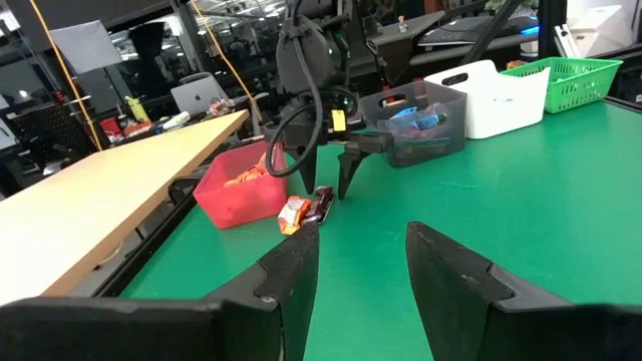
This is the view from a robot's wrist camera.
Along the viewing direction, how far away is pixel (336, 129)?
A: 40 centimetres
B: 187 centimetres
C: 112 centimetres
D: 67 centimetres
A: 40 centimetres

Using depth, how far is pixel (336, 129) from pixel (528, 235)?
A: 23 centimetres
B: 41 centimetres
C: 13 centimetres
A: 23 centimetres

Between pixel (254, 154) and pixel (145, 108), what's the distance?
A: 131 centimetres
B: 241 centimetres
B: 241 centimetres

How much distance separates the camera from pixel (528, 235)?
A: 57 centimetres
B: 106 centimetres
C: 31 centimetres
C: 31 centimetres

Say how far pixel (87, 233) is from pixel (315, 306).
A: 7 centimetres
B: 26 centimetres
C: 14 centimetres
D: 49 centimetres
D: 49 centimetres

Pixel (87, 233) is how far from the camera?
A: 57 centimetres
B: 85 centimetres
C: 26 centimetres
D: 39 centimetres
A: 57 centimetres

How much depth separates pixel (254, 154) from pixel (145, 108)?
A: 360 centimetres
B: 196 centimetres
B: 196 centimetres

